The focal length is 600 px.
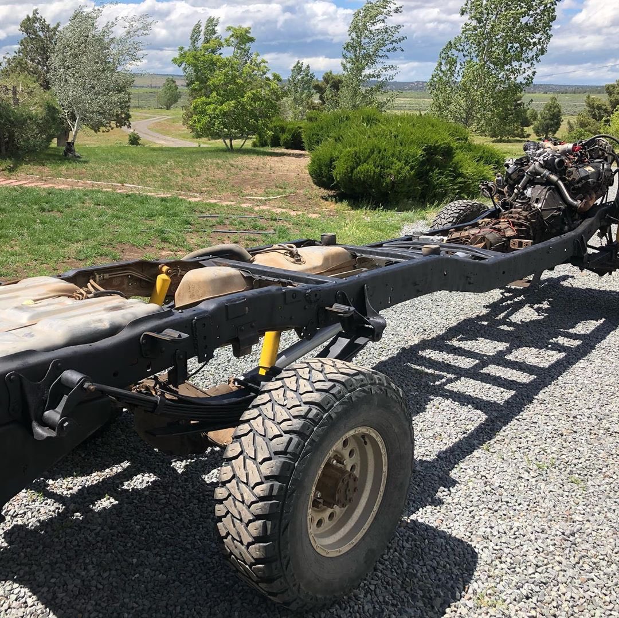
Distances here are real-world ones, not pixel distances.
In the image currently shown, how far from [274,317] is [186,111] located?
6607 centimetres

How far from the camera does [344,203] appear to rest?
1544cm

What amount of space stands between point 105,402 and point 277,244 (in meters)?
2.24

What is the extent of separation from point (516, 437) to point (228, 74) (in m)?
30.1

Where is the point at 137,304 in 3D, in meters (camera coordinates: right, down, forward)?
(-0.77, -0.02, 2.71)

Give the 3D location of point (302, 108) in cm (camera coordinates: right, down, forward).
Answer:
(-71, -1980, 5944)

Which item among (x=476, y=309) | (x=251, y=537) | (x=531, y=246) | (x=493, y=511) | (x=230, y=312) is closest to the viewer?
(x=251, y=537)

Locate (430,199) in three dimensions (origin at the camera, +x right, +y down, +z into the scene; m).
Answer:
(3.11, -2.82, 15.57)

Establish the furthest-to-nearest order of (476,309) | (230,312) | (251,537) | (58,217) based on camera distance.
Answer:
(58,217)
(476,309)
(230,312)
(251,537)

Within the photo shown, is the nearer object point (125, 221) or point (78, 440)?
point (78, 440)

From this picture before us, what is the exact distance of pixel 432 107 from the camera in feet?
110

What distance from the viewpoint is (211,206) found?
45.2ft

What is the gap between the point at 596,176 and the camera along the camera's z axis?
651 centimetres

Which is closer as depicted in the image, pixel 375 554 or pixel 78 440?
pixel 78 440

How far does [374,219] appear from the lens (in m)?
13.0

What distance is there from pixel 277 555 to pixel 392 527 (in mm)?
795

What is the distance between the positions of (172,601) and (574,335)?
4879mm

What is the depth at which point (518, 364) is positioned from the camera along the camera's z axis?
534 cm

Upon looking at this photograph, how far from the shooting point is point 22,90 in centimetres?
2448

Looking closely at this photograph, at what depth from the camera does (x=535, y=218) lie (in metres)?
6.29

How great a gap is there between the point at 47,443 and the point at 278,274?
170 centimetres

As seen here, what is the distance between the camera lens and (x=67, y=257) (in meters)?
8.54

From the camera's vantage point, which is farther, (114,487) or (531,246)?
(531,246)
